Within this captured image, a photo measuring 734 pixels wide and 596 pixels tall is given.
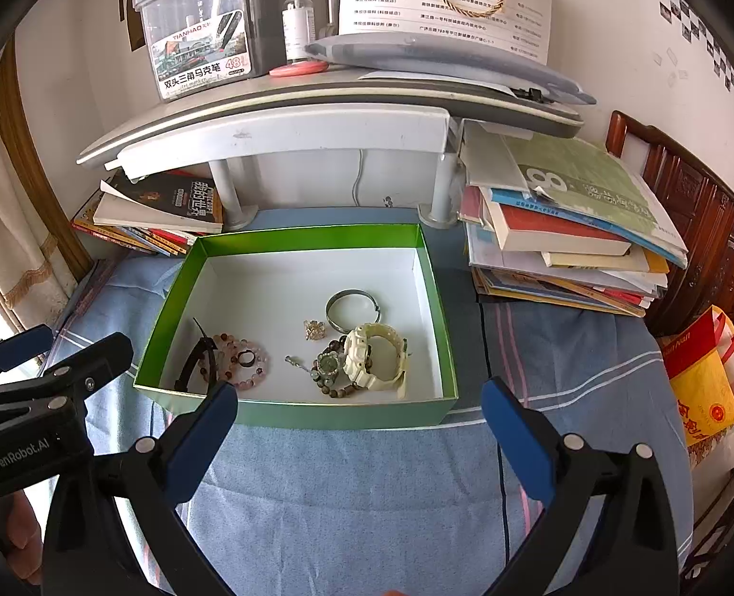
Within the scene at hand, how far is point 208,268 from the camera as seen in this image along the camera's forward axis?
1.120ft

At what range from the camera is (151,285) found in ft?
1.19

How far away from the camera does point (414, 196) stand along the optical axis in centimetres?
49.3

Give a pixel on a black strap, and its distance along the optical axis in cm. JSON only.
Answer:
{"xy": [195, 358], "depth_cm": 27.5}

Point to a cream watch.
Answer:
[374,362]

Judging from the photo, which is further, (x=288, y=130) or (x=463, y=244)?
(x=463, y=244)

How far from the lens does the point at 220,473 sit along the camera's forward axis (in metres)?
0.21

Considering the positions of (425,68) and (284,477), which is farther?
(284,477)

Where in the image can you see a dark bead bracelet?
(329, 369)

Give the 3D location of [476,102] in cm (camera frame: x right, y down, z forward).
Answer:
(6.4, -11.4, 13.5)

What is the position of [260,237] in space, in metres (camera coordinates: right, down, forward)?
(-0.124, -0.071, 0.322)

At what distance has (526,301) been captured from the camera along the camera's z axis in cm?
31.7

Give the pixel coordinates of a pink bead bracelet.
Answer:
(243, 360)

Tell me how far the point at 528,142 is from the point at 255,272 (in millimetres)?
367

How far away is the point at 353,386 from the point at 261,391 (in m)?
0.09

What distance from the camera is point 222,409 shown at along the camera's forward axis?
87 mm

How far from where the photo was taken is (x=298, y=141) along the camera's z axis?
0.499ft

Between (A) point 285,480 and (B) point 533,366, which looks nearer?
(A) point 285,480

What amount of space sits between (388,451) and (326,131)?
0.25m

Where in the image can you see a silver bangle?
(353, 309)

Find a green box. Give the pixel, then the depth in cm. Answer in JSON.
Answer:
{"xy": [298, 412], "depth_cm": 20.3}

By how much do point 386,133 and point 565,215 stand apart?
0.621 ft

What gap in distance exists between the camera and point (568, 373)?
0.26 metres
